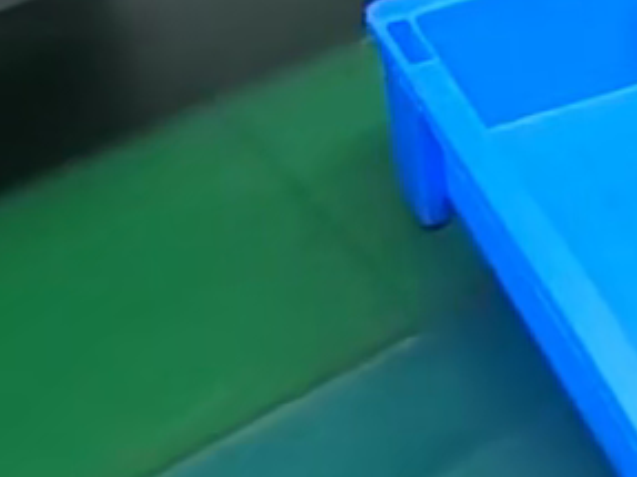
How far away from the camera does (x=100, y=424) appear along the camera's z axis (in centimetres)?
51.0

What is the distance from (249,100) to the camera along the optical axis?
533 mm

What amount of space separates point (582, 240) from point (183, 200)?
14.5cm

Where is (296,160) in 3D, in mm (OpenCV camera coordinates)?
(-7, -27, 517)

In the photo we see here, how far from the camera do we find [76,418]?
50.9 cm

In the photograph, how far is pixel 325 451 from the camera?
416 millimetres

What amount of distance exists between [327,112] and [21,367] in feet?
0.446

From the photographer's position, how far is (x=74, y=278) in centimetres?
51.8

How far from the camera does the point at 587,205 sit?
0.465 meters

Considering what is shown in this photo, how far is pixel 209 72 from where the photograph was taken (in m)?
0.707

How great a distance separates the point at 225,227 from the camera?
516 millimetres

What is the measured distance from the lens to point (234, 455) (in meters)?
0.417

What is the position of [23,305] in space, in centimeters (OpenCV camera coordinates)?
(-9.9, 2.3, 51.6)

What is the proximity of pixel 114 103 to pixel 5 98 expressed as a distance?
0.062 meters

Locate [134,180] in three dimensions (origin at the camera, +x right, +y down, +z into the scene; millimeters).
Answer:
(-62, -19, 524)
